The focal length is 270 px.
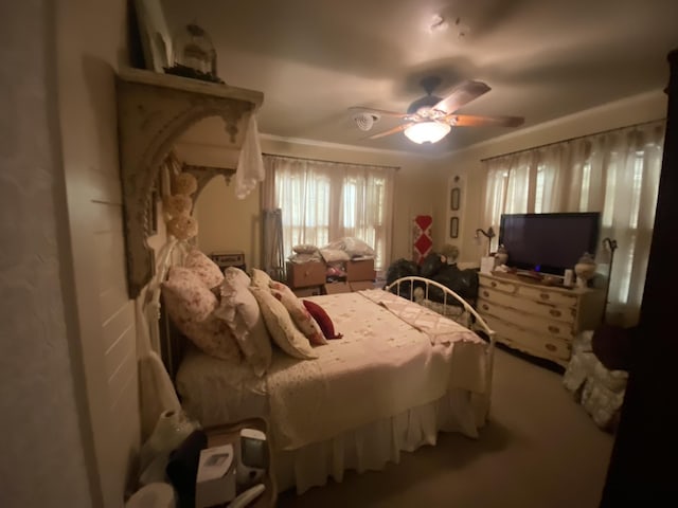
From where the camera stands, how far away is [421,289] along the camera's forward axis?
3564mm

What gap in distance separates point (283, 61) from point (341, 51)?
455 millimetres

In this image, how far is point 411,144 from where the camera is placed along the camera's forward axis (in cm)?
411

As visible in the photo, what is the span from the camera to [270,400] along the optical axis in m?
1.28

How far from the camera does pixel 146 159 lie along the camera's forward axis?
2.77 ft

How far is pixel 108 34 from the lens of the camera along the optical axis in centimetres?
76

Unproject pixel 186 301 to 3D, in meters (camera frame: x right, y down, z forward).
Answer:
(-0.72, 0.22, 1.28)

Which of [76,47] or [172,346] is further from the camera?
[172,346]

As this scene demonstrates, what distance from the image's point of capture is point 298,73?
2.14m

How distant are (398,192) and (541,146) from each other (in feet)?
6.47

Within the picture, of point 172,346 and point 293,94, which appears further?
point 293,94

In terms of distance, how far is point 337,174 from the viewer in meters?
4.09

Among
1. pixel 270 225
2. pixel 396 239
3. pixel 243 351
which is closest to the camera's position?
pixel 243 351

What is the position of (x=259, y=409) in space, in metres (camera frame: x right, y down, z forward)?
(-0.38, 0.74, 1.28)

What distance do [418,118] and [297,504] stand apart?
2617mm

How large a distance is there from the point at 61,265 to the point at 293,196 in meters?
3.55

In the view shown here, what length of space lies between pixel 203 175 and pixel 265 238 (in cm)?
196

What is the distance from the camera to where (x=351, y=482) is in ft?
4.96

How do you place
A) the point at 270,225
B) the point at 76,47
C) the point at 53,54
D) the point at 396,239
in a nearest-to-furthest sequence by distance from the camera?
the point at 53,54 → the point at 76,47 → the point at 270,225 → the point at 396,239

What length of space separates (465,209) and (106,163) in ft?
14.6

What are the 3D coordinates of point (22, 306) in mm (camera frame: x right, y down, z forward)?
(-497, 82, 424)

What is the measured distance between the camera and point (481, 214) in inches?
156

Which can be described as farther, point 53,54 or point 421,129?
point 421,129
